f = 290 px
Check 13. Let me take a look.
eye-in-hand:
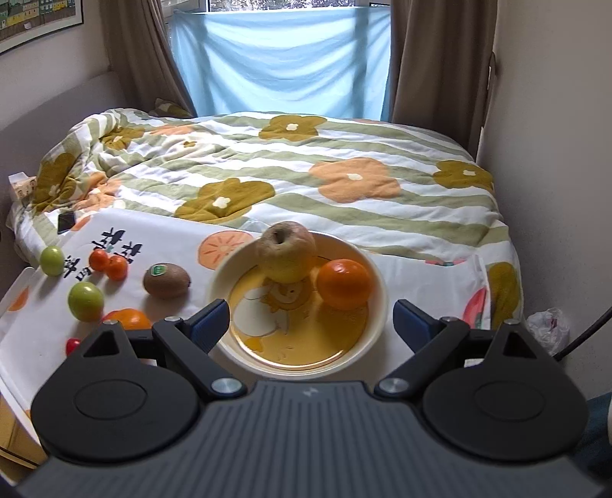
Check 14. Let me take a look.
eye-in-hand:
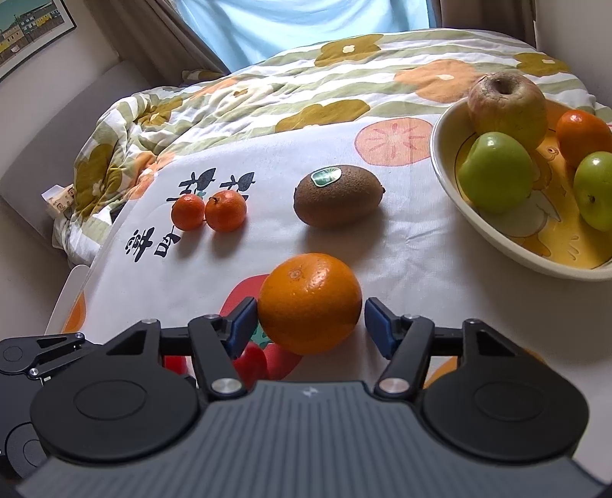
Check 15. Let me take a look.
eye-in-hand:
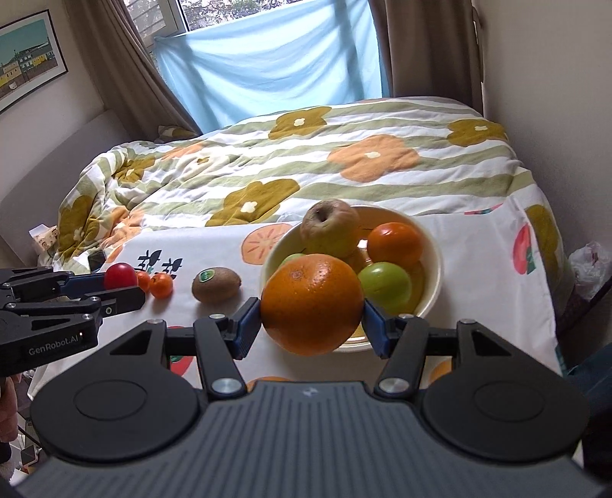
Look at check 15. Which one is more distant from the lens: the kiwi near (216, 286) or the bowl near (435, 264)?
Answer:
The kiwi is the more distant one.
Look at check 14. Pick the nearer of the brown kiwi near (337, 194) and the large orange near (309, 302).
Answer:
The large orange, I think.
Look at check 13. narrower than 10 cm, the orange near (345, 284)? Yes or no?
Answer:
yes
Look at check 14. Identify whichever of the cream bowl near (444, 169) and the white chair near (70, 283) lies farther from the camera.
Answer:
That would be the white chair.
